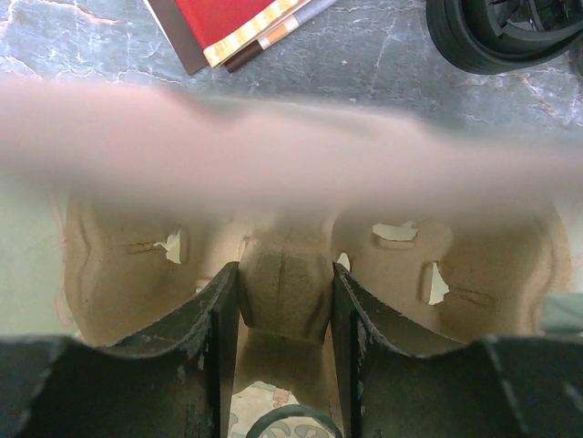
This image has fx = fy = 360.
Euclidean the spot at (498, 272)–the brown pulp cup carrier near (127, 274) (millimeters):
170
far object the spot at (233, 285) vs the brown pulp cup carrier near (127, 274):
brown pulp cup carrier near (127, 274)
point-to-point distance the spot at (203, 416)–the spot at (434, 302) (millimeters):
123
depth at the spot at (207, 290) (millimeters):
110
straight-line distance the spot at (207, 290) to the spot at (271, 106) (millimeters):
187
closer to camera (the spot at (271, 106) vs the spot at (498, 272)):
spot at (498, 272)
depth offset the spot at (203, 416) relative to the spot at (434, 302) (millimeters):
-87
